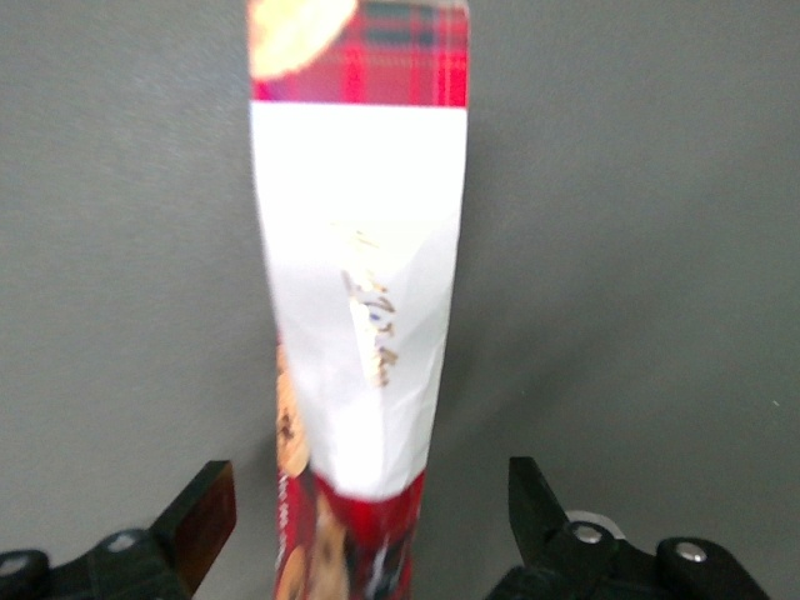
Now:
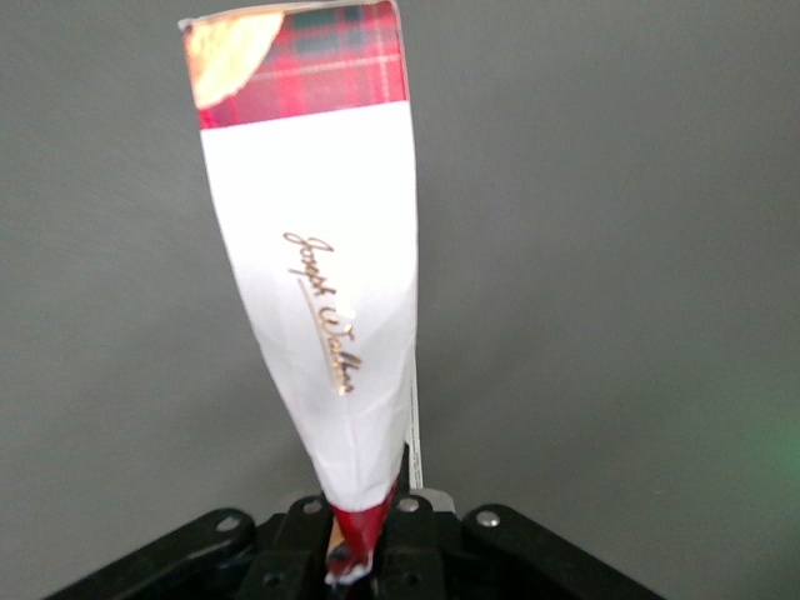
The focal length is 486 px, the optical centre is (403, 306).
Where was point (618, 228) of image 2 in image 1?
out of view
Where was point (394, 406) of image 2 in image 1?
moved
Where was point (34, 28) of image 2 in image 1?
out of view
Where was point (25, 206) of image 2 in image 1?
out of view
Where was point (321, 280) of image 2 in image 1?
moved
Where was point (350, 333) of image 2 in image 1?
moved
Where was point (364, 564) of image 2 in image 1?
moved
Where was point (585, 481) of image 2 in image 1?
[653, 394]
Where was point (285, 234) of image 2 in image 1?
moved
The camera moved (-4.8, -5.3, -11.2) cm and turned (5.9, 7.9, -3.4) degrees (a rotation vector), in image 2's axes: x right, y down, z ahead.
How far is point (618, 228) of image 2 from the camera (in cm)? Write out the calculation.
In image 1: out of view, so can't triangulate
Depth by eye ≈ 30.4 cm
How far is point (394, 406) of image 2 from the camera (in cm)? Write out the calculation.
In image 1: it moved, so can't triangulate
Depth by eye ≈ 10.6 cm
